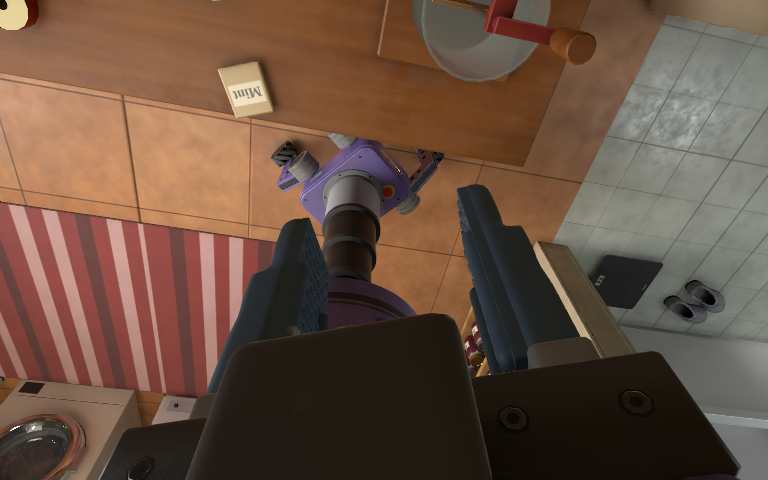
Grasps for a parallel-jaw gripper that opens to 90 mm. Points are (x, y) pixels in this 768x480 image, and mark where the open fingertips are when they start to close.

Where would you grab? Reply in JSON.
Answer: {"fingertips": [[222, 93], [274, 83]]}

